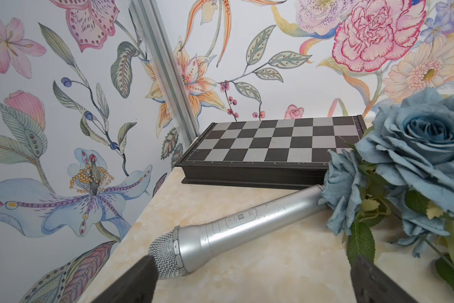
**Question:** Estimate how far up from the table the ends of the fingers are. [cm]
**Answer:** 11.8 cm

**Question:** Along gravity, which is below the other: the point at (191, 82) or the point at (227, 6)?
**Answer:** the point at (191, 82)

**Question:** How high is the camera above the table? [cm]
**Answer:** 21.1 cm

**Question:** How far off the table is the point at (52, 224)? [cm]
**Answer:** 4.9 cm

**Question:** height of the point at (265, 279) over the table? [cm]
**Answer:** 0.0 cm

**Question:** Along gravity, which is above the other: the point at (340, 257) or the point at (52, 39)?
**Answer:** the point at (52, 39)

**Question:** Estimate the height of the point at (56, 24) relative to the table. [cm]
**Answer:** 25.3 cm

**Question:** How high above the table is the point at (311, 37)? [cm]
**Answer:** 16.1 cm

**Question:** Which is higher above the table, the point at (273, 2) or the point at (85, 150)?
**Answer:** the point at (273, 2)

